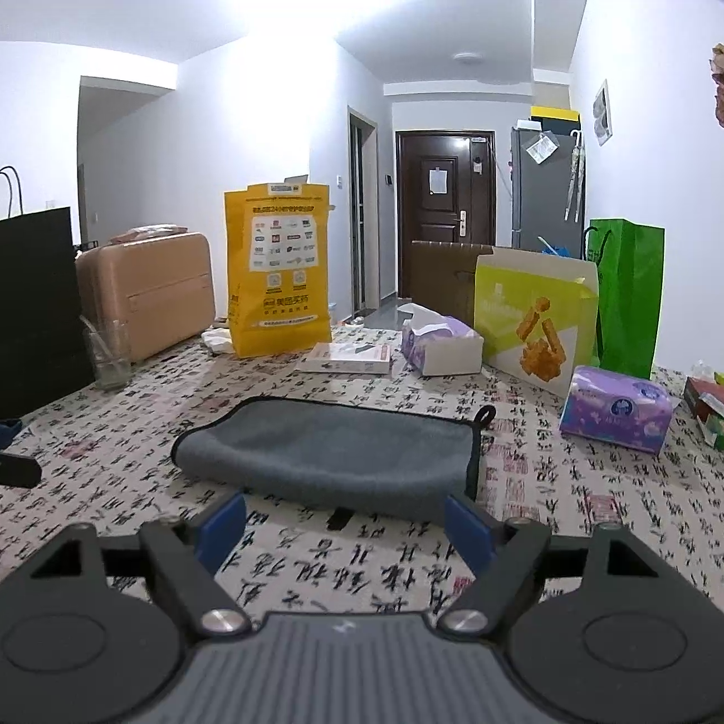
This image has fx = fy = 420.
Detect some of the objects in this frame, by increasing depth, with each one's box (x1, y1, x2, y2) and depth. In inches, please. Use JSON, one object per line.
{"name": "gray cloth", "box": [172, 398, 481, 524], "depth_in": 14.6}
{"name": "purple tissue pack", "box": [560, 366, 674, 454], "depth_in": 15.5}
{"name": "green paper bag", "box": [587, 219, 664, 379], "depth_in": 18.6}
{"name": "yellow paper bag", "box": [474, 248, 598, 397], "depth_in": 21.6}
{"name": "clear glass cup", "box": [85, 320, 132, 391], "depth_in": 23.7}
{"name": "tissue box", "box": [402, 305, 483, 376], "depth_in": 23.8}
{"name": "yellow paper bag", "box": [225, 184, 331, 358], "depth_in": 24.8}
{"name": "flat white box", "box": [297, 343, 392, 374], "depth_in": 25.6}
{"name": "brown suitcase", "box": [76, 233, 216, 361], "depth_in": 29.1}
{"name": "brown suitcase", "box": [410, 241, 493, 326], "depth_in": 52.1}
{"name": "gray refrigerator", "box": [511, 129, 585, 258], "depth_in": 101.4}

